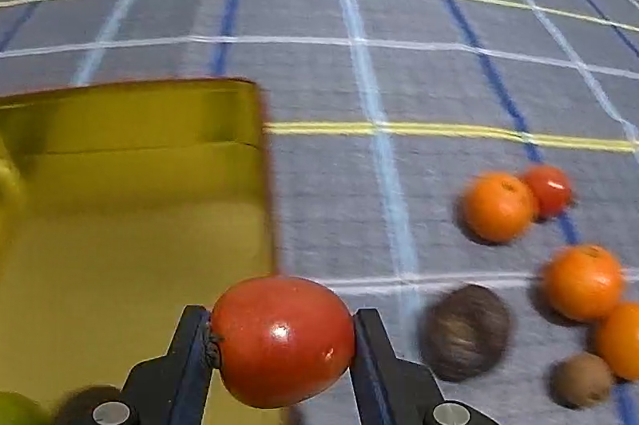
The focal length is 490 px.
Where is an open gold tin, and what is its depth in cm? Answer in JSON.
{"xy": [85, 260], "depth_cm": 23.4}
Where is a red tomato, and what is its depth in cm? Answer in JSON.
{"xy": [281, 341], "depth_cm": 10.3}
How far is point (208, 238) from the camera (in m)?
0.24
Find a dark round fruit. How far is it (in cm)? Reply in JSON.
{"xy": [465, 332], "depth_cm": 18.4}
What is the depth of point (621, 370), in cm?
17.5
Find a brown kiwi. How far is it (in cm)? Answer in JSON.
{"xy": [582, 379], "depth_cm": 17.0}
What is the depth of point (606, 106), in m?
0.33
